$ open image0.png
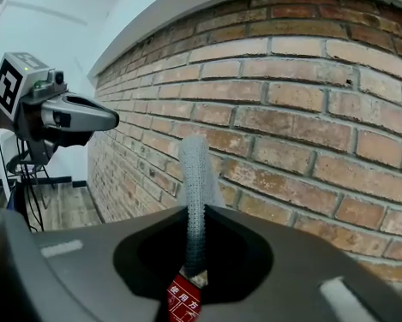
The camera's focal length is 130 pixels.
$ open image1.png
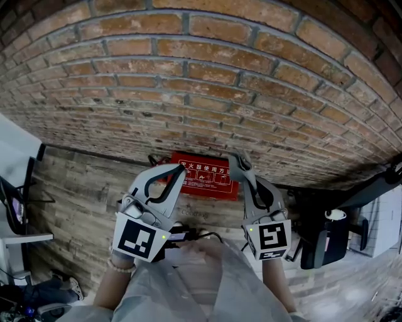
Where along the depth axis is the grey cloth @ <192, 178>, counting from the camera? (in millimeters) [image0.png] It's about 99 millimetres away.
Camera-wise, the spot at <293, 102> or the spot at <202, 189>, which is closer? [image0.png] The spot at <202, 189> is the nearer one.
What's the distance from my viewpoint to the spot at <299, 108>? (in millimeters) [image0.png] Around 194 millimetres.
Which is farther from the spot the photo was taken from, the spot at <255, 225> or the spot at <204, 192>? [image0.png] The spot at <204, 192> is deeper.
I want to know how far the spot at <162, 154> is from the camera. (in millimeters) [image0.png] It's 422 millimetres away.
